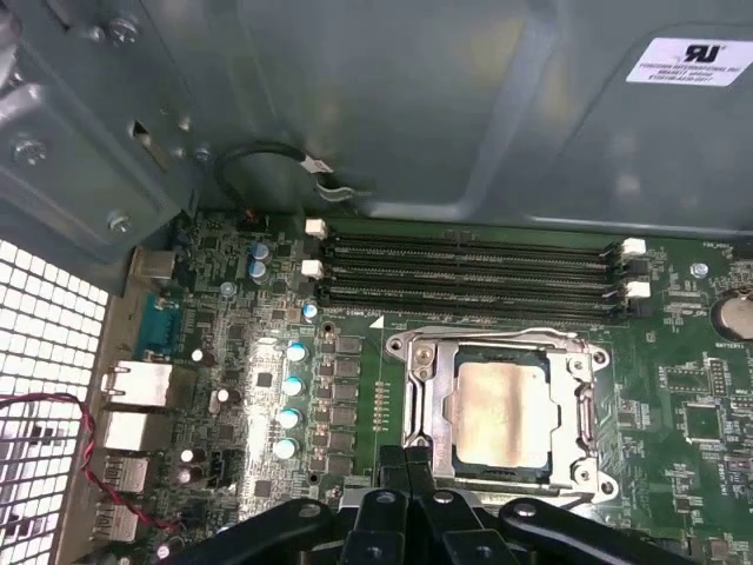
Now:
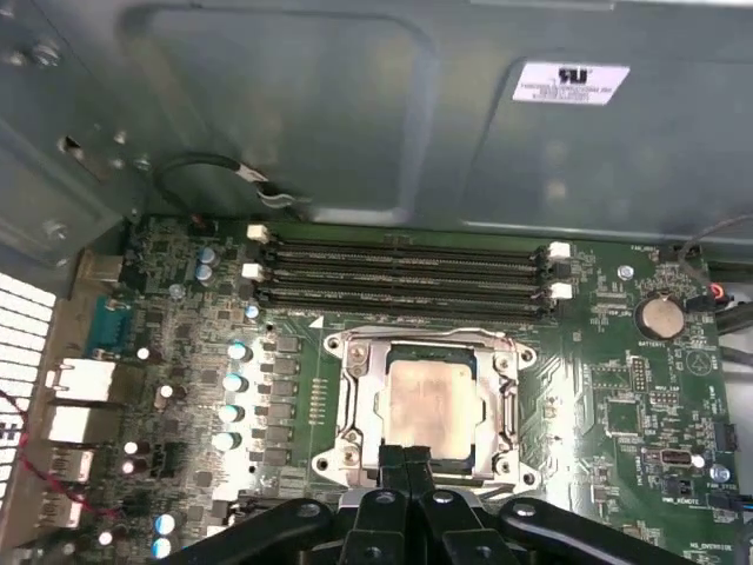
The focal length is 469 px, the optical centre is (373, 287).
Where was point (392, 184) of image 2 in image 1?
[463, 176]
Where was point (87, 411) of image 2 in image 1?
[144, 417]
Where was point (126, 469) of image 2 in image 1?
[183, 478]
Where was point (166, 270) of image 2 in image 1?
[215, 267]
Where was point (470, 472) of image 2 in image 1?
[547, 481]
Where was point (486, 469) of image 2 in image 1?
[564, 477]
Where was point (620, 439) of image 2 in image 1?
[701, 446]
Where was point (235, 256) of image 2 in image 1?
[289, 252]
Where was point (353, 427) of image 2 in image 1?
[421, 433]
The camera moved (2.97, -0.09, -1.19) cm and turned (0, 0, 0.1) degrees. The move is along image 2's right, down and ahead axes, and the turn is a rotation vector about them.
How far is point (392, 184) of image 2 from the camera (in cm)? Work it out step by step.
Match in image 1: (463, 176)
Lens distortion: small
Without the rotation = (463, 176) rotated by (0, 0, -0.1) degrees = (463, 176)
Shift in x = 463 − 392 = 71 px
Pixels from centre = 463 − 373 = 90 px
Depth = (focal length × move right − pixels from centre × move ahead) ÷ shift = (469 × 2.97 − 90 × (-1.19)) ÷ 71 = (1392.93 − (-107.1)) ÷ 71 = 1500.03 ÷ 71 = 21.1 cm
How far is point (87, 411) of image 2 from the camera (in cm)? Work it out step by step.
Match in image 1: (144, 417)
Lens distortion: small
Without the rotation = (144, 417) rotated by (0, 0, -0.1) degrees = (144, 417)
Shift in x = 144 − 87 = 57 px
Pixels from centre = 144 − 373 = -229 px
Depth = (focal length × move right − pixels from centre × move ahead) ÷ shift = (469 × 2.97 − (-229) × (-1.19)) ÷ 57 = (1392.93 − 272.51) ÷ 57 = 1120.42 ÷ 57 = 19.7 cm
